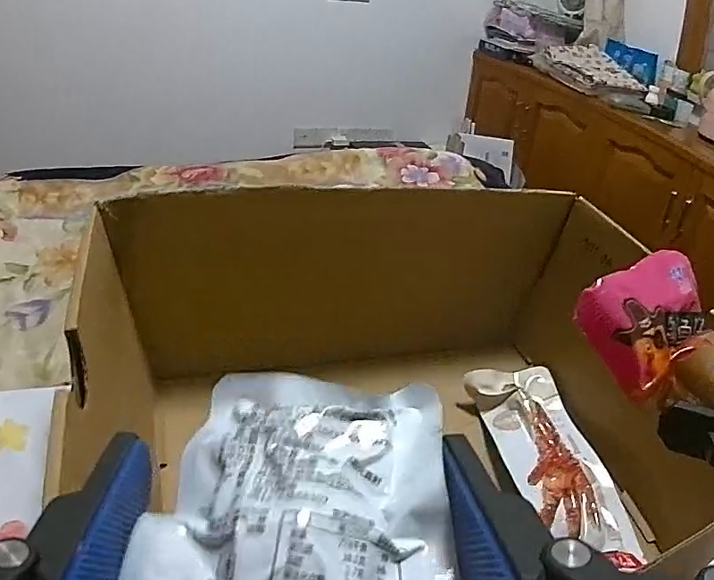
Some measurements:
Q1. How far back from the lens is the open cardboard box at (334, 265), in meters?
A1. 0.317

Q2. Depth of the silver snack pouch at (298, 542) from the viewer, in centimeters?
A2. 8.7

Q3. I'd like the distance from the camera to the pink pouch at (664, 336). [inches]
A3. 6.9

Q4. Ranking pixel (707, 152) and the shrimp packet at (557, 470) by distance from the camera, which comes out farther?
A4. pixel (707, 152)

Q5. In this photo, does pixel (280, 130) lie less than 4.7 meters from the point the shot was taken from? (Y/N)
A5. Y.

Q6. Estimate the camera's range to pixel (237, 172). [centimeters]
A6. 124.0

